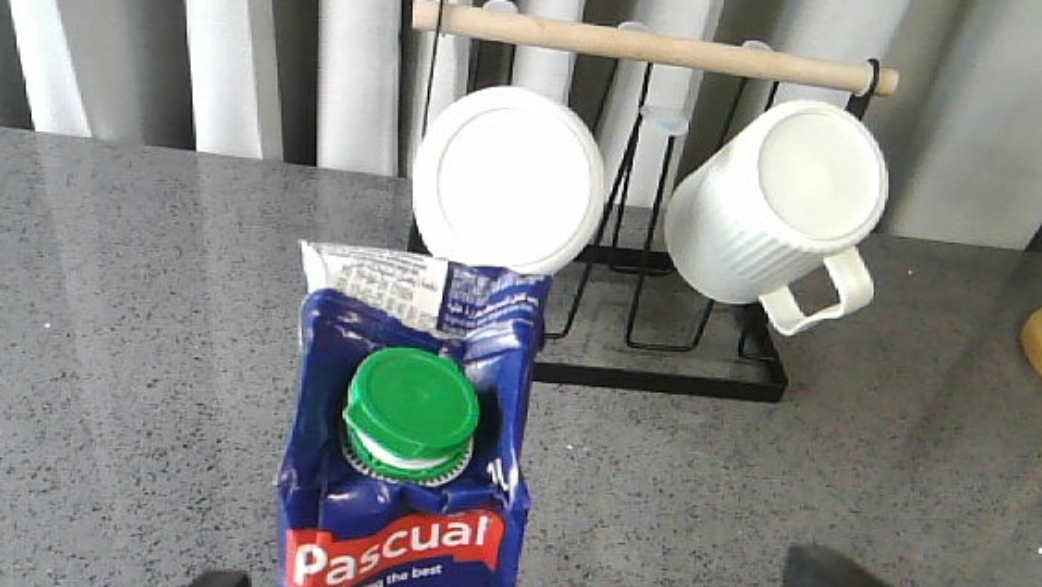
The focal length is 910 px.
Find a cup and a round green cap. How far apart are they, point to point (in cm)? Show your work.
Cup: at (783, 202), depth ≈ 42.2 cm
Round green cap: at (413, 408), depth ≈ 20.6 cm
Gap in the image plane ≈ 16.8 cm
Depth gap = 42.2 - 20.6 = 21.6 cm
Total distance = √(gap in the image plane² + depth gap²) = √(16.8² + 21.6²) = 27.4 cm
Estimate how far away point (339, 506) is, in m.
0.201
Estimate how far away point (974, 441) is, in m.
0.538
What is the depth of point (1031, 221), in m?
0.703
